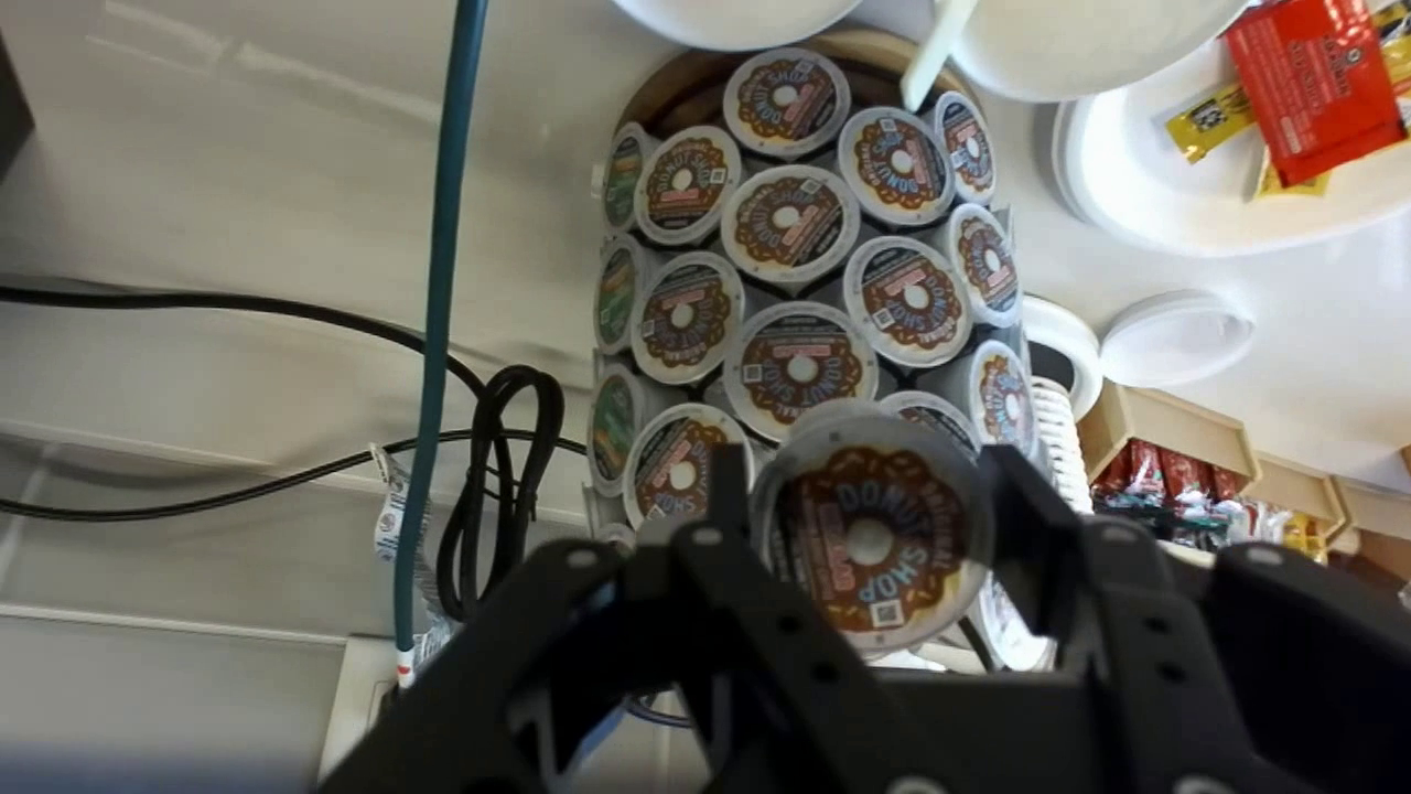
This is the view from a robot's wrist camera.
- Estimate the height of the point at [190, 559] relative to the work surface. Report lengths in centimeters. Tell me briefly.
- The point at [190, 559] is 16.0 cm above the work surface.
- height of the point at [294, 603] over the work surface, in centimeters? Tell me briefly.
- Measured up from the work surface, the point at [294, 603] is at 17.9 cm.
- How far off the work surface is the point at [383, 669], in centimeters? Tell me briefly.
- Relative to the work surface, the height of the point at [383, 669] is 21.4 cm.
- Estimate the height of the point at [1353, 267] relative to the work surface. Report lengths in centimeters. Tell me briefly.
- The point at [1353, 267] is 0.0 cm above the work surface.
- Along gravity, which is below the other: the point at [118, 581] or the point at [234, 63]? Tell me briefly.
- The one that's lower is the point at [234, 63].
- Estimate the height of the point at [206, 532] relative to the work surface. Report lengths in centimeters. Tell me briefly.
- The point at [206, 532] is 14.2 cm above the work surface.
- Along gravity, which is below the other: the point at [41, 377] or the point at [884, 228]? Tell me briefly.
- Of the point at [41, 377] and the point at [884, 228], the point at [41, 377] is lower.
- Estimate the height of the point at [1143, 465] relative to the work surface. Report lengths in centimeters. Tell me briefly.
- Relative to the work surface, the height of the point at [1143, 465] is 5.9 cm.
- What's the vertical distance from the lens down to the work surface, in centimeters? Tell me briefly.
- The camera is 31.2 cm above the work surface.
